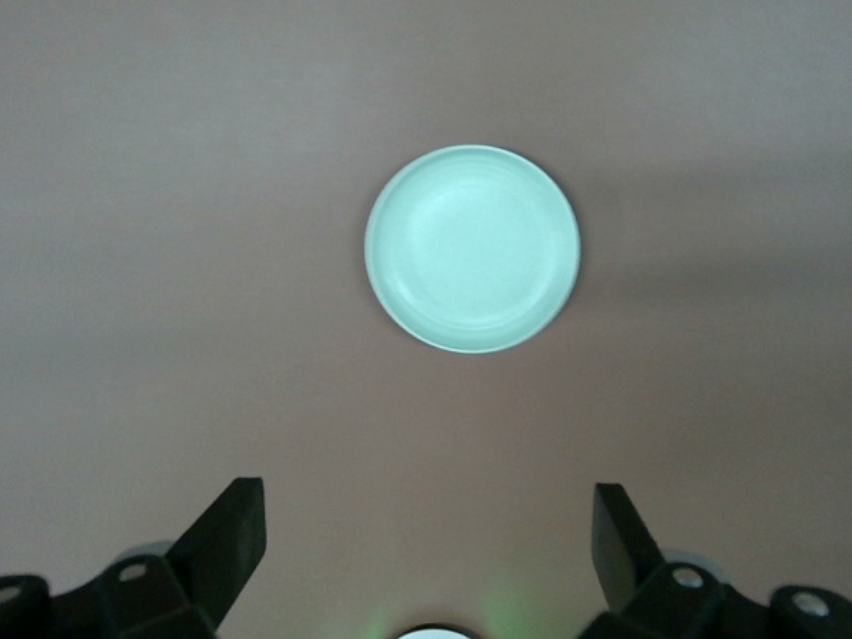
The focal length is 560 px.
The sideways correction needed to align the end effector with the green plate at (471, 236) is 0.6 in to the right.
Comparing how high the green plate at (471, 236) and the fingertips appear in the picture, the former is higher.
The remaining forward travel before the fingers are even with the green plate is 15.4 in.
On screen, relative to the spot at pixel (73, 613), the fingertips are higher.
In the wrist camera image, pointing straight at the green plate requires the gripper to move up.
